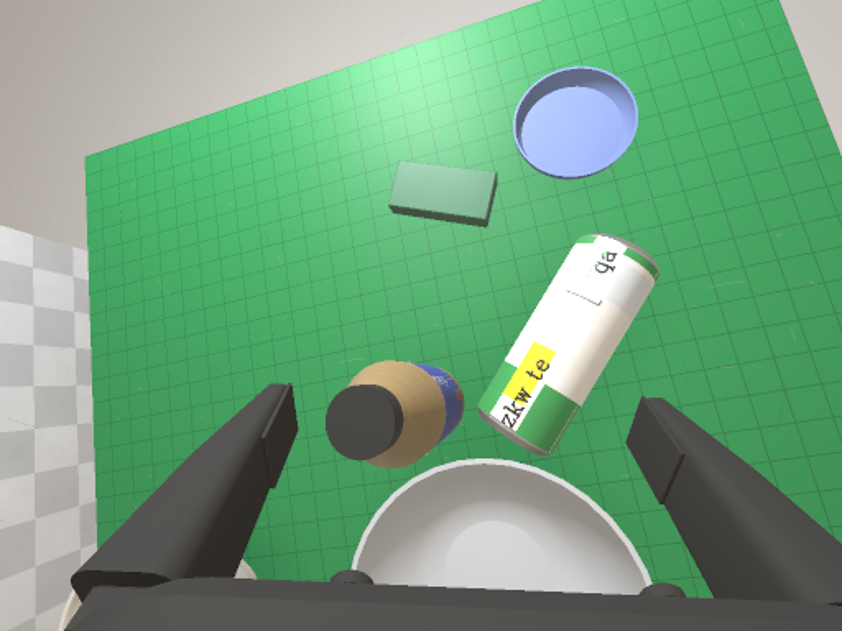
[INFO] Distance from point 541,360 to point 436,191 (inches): 5.8
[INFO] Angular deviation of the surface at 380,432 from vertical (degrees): 90
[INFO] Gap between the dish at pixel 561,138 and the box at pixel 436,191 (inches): 0.8
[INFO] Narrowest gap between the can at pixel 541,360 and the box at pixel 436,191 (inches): 2.4
